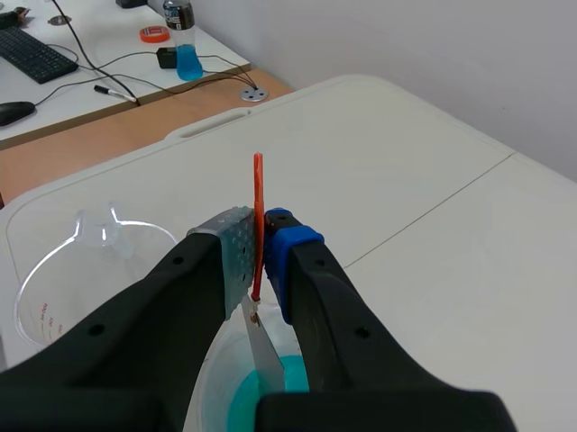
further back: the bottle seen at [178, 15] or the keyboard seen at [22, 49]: The keyboard.
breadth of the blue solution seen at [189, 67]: 58 mm.
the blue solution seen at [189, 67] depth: 925 mm.
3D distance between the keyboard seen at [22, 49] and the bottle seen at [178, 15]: 541 mm.
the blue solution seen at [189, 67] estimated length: 86 mm.
